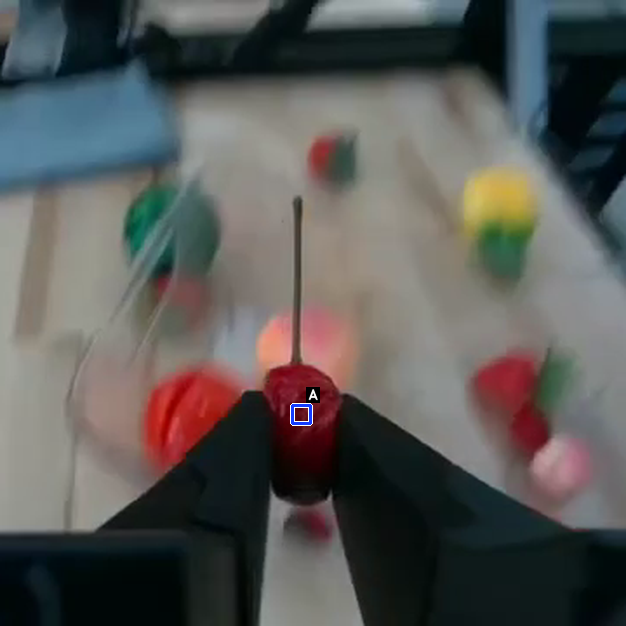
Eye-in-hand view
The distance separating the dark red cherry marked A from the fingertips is 1.5 cm.
